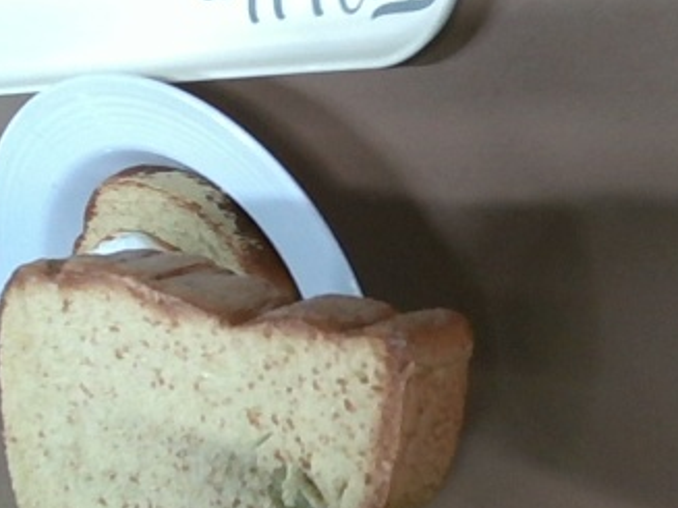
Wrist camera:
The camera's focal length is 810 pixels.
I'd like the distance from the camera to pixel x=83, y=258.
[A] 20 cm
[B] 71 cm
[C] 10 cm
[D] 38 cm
[A] 20 cm
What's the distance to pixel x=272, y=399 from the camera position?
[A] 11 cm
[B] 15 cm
[B] 15 cm
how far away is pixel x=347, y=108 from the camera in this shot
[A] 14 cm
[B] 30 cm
[B] 30 cm
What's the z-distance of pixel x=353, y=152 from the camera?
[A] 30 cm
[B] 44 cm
[A] 30 cm
